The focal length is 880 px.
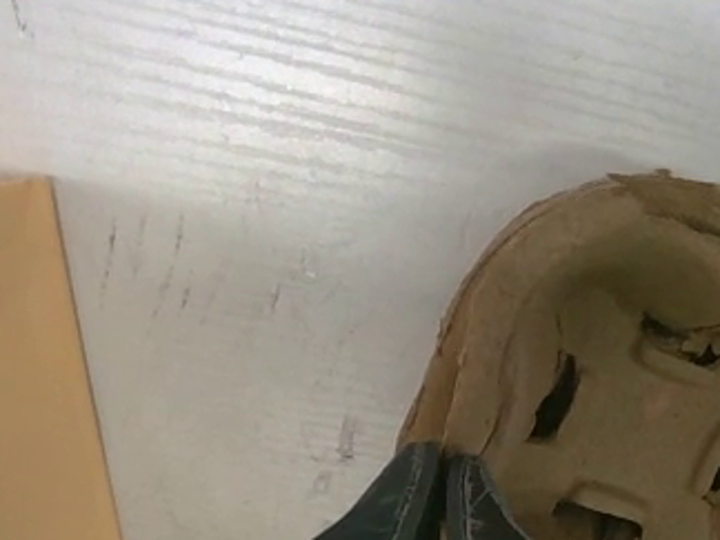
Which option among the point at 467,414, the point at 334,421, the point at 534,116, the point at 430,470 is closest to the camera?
the point at 430,470

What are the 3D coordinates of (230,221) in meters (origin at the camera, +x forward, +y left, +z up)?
(0.224, 0.031, 0.011)

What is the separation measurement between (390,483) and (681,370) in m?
0.089

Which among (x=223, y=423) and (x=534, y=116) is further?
(x=223, y=423)

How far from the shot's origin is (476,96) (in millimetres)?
211

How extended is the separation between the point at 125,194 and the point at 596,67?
118mm

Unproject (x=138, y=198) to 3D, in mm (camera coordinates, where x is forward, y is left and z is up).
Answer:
(226, 53, 17)

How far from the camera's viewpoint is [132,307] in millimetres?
231

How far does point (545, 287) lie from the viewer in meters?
0.168

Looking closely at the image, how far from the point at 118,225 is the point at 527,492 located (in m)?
0.120

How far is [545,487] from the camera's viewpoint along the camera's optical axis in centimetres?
18.3

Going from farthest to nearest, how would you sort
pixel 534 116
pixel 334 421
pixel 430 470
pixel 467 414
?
pixel 334 421, pixel 534 116, pixel 467 414, pixel 430 470

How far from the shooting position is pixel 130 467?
0.786 ft

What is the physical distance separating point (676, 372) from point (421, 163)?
79 millimetres

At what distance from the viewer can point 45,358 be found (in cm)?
21.2

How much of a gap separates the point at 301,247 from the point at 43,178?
63 millimetres

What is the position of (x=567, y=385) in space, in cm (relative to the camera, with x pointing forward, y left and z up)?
(18.5, -4.5, -2.5)

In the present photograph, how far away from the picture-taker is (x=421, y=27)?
21.0 centimetres

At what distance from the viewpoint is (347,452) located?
0.231 metres

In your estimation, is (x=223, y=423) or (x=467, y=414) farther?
(x=223, y=423)

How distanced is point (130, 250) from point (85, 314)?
0.069 ft

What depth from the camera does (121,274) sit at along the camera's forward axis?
0.755 ft
